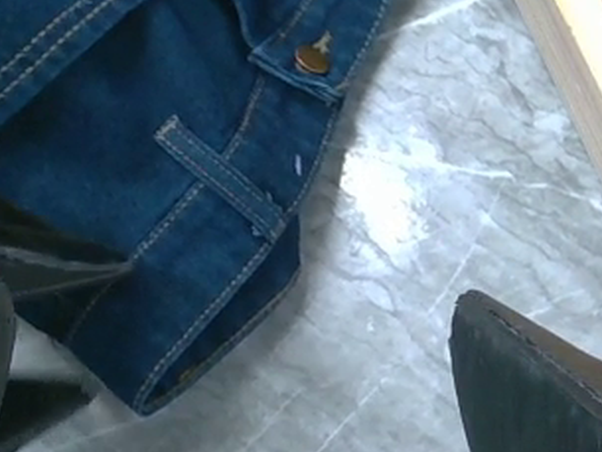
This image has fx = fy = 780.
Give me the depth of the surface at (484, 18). That's 35.7 centimetres.
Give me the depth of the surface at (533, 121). That's 34.1 centimetres.
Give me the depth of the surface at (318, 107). That's 33.6 centimetres.
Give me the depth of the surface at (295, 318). That's 34.0 centimetres.
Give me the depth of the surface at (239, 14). That's 33.1 centimetres.
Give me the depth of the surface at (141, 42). That's 29.4 centimetres.
